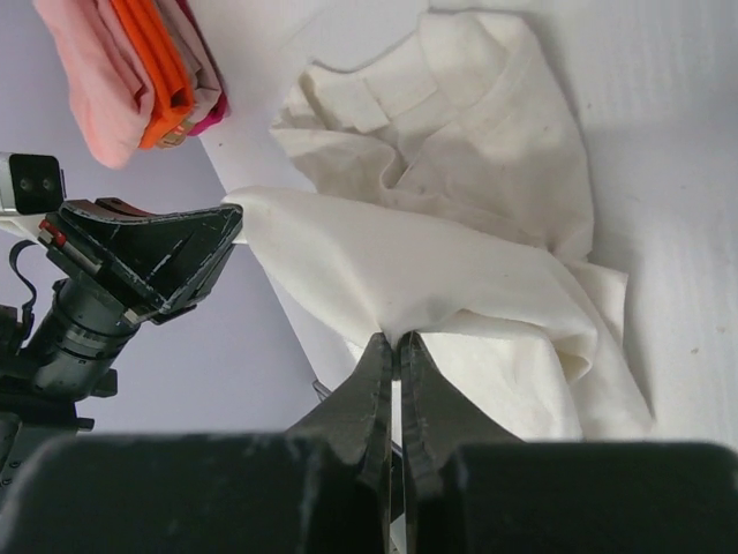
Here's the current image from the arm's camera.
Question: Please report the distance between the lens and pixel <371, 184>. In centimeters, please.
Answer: 30.9 centimetres

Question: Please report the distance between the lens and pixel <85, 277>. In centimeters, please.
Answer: 34.6 centimetres

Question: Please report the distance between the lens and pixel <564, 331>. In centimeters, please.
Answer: 18.7 centimetres

